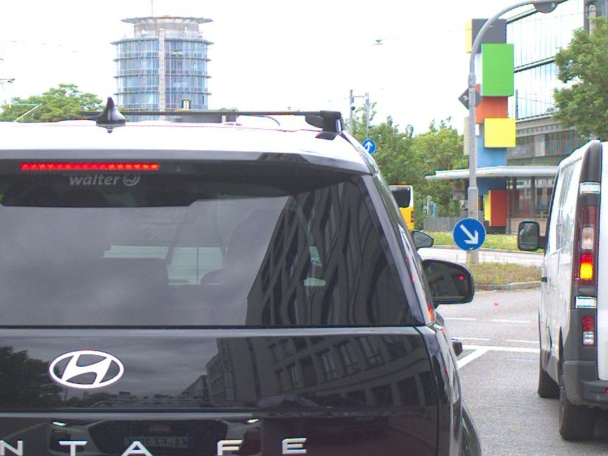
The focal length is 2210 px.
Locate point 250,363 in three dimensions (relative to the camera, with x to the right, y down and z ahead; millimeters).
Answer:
(-118, 298, 4879)

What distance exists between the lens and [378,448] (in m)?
4.89

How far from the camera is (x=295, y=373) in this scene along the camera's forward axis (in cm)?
486

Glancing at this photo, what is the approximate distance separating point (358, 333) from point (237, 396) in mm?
307

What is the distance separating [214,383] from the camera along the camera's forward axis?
4826mm

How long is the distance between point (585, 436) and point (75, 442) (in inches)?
376

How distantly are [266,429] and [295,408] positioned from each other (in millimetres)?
80

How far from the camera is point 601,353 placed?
43.9 feet

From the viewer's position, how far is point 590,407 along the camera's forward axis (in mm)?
13772

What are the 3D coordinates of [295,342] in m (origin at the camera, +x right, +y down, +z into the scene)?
(-0.02, 0.25, 4.91)

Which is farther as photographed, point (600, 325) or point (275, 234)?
point (600, 325)

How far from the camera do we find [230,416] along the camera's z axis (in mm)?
4839

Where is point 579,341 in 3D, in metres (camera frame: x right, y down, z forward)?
(1.82, 0.74, 14.58)

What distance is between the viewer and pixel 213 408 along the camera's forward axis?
481cm

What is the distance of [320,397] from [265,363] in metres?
0.17

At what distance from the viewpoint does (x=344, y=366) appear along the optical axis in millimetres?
4868

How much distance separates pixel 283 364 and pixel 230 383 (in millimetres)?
126

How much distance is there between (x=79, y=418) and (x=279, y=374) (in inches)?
17.7

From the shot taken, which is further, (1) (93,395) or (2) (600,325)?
(2) (600,325)

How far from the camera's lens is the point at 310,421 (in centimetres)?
474
